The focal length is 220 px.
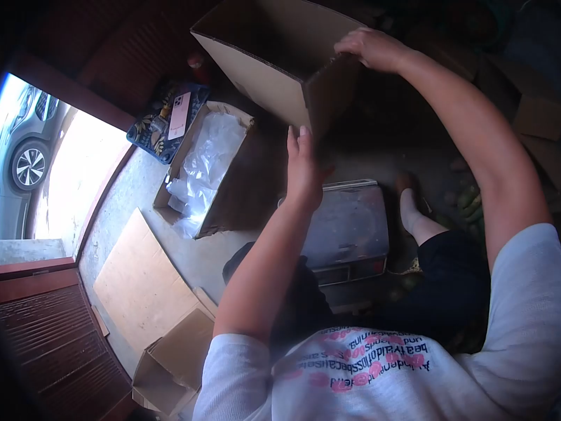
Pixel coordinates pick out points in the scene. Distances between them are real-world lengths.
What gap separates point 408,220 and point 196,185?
2.129 feet

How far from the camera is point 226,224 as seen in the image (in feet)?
2.333

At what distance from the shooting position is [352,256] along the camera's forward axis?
0.619 m

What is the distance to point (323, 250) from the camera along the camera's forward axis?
62.6 cm

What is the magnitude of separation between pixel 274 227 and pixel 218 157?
295mm

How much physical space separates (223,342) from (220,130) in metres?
0.516

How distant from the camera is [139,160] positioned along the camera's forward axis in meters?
0.851

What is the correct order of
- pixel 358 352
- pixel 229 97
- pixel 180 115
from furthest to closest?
pixel 229 97, pixel 180 115, pixel 358 352

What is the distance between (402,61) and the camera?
0.679 feet

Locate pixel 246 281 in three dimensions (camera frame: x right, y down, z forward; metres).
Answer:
(-0.046, 0.093, 0.272)

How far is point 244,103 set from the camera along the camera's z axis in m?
0.807

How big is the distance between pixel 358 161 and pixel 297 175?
0.507 metres

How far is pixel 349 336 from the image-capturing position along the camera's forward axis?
277 millimetres

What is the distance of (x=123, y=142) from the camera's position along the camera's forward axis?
2.751ft

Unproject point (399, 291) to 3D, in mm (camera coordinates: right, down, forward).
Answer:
(405, 287, 627)

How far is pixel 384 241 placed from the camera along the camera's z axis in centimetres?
60.3

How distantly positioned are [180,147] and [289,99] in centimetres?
32.8

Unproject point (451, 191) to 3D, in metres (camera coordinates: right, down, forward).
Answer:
(0.633, -0.074, 0.618)

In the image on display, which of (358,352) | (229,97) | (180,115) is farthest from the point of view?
(229,97)

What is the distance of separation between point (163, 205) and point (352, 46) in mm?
595

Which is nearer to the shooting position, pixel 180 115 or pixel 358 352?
pixel 358 352

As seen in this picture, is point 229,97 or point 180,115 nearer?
point 180,115
